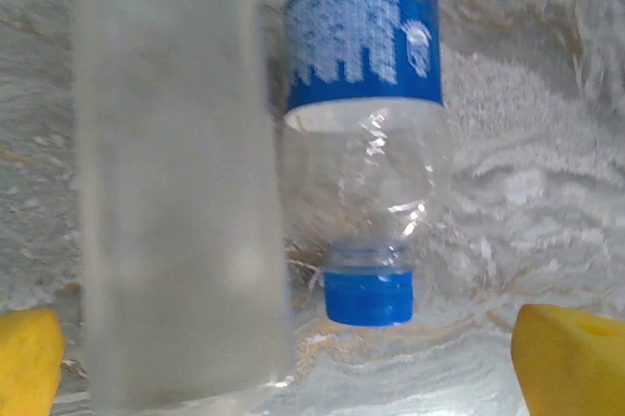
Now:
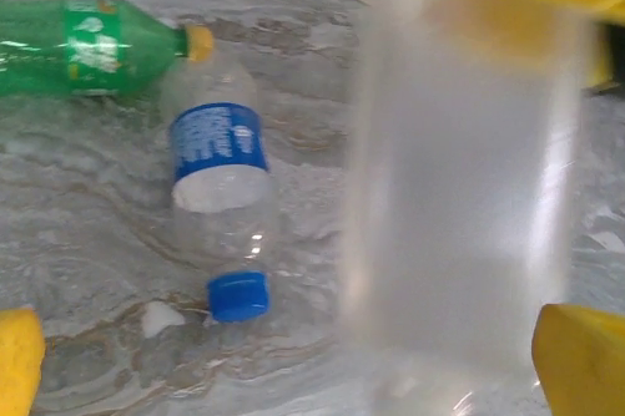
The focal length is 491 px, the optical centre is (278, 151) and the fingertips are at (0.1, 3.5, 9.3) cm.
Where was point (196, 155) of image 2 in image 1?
[336, 69]
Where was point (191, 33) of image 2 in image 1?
out of view
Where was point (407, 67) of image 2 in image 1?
out of view
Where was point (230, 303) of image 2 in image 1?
[356, 307]
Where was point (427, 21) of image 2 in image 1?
out of view
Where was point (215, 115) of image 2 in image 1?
out of view
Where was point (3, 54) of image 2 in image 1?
out of view
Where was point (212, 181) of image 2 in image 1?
[361, 125]
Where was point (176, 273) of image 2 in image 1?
[277, 211]
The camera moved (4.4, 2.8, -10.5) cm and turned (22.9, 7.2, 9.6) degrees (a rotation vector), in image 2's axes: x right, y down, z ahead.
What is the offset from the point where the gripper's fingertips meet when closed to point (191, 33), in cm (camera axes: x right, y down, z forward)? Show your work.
Same point in image 1: out of view, so can't triangulate
Depth by eye ≈ 32.5 cm
Right of the camera = (x - centre x) * depth / focal length = (191 - 278) * 32.5 / 491 = -5.8 cm
Down from the camera = (y - centre y) * depth / focal length = (33 - 151) * 32.5 / 491 = -7.8 cm
From the fingertips = (right, down, depth) - fingertips = (-5.8, -7.8, 32.5) - (0.1, 3.5, 9.3) = (-5.9, -11.3, 23.2) cm
If I closed now, would that point be between the fingertips? no
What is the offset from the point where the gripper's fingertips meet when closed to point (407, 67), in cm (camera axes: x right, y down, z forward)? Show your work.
Same point in image 1: out of view, so can't triangulate
Depth by eye ≈ 13.1 cm
Right of the camera = (x - centre x) * depth / focal length = (407 - 278) * 13.1 / 491 = 3.4 cm
Down from the camera = (y - centre y) * depth / focal length = (67 - 151) * 13.1 / 491 = -2.2 cm
From the fingertips = (right, down, depth) - fingertips = (3.4, -2.2, 13.1) - (0.1, 3.5, 9.3) = (3.3, -5.7, 3.8) cm
If I closed now, would that point be between the fingertips? no
